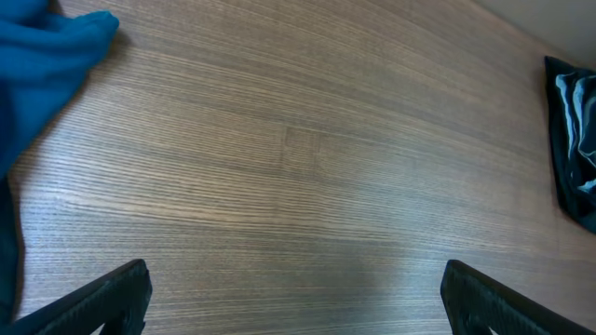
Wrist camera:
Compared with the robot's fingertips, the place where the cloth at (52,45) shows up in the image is higher.
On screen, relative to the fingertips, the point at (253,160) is higher.
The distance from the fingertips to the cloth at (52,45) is 215 mm.
